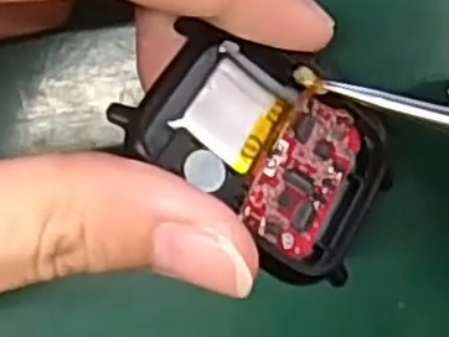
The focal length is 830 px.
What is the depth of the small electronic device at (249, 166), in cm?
14.8
